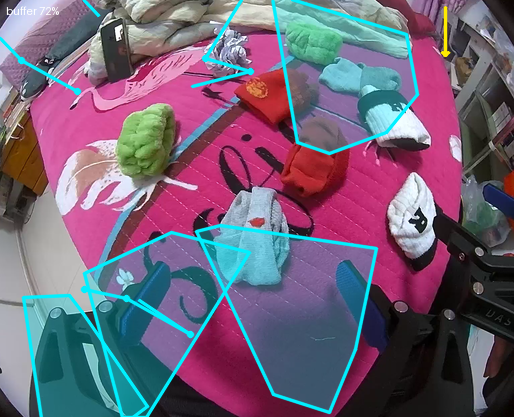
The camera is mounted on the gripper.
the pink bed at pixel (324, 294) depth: 0.153 m.
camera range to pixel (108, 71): 0.302 m.
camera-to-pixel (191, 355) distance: 0.150 m.
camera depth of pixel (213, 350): 0.150 m.
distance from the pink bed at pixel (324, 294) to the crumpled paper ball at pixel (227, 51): 0.304 m.
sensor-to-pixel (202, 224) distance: 0.182 m.
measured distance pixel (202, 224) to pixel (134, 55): 0.438 m.
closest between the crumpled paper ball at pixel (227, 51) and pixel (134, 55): The crumpled paper ball at pixel (227, 51).
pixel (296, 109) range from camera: 0.200 m.
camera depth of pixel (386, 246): 0.161 m.
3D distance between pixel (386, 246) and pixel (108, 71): 0.601 m.
